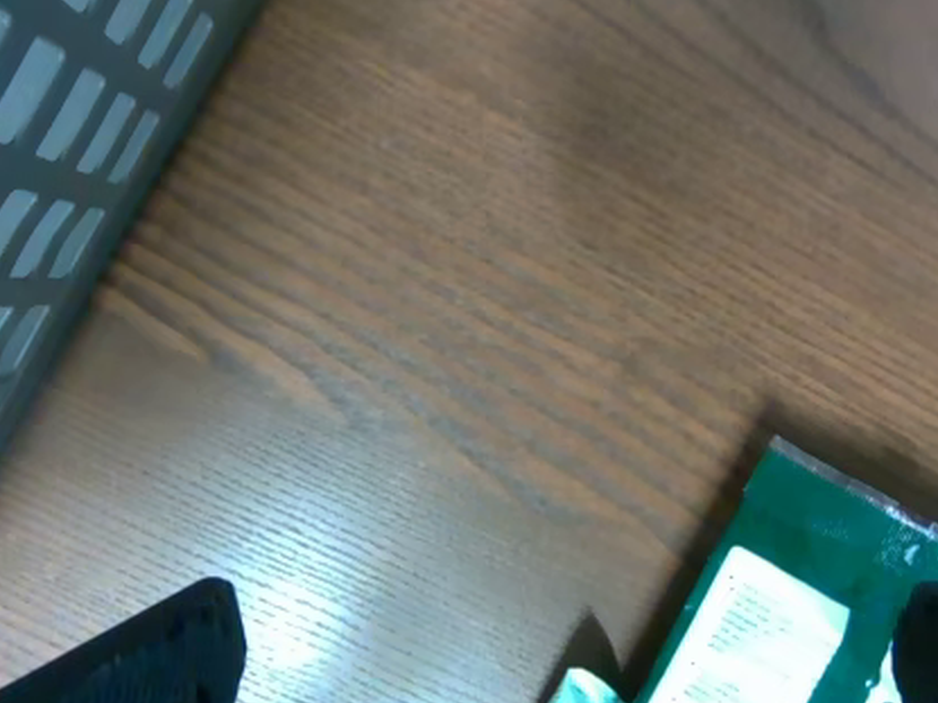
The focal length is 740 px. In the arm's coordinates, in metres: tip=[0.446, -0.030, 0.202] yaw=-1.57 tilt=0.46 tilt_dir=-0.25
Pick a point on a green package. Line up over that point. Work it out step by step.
Green package: pixel (767, 697)
Spot straight below the gripper: (499, 438)
Error right in the image ≈ 0.100 m
Error up in the image ≈ -0.094 m
Image right, in the arm's axes = (cos(yaw), sin(yaw)) = (cos(-1.57), sin(-1.57)) = (0.001, -1.000)
Image up, in the arm's axes = (-sin(yaw), cos(yaw)) = (1.000, 0.001)
Move = error right × image right + error up × image up = 0.100 × (0.001, -1.000) + (-0.094) × (1.000, 0.001) = (-0.094, -0.100) m
Goal = tip + move = (0.446, -0.030) + (-0.094, -0.100) = (0.352, -0.130) m
Distance to move = √((-0.094)² + (-0.100)²) = 0.137 m
Already lined up (within 0.02 m)? 0.137 ≥ 0.02, so no
